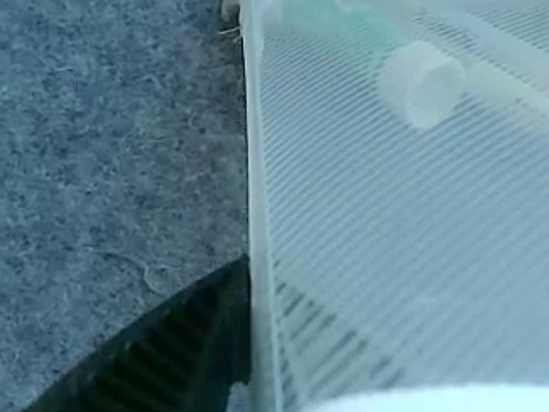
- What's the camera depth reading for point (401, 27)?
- 23.8 cm
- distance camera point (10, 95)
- 25.3 cm
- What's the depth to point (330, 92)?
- 22.0 cm
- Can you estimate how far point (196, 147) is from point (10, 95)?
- 6.4 cm
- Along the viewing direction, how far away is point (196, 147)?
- 25.5 cm
